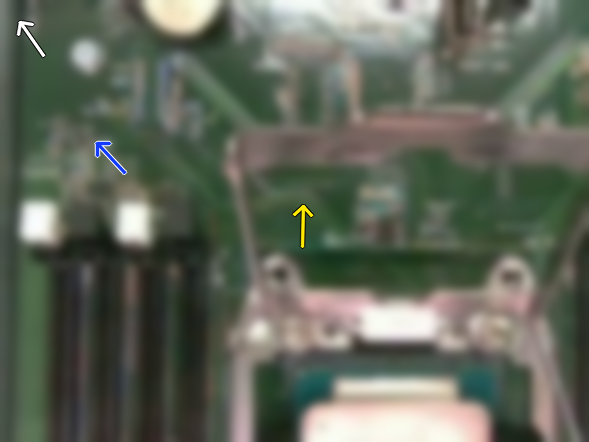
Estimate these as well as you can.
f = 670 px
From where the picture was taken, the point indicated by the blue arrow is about 17 cm away.
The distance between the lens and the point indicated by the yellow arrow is 16 cm.
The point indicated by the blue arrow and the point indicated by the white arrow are 4 cm apart.
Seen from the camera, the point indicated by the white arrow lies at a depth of 17 cm.
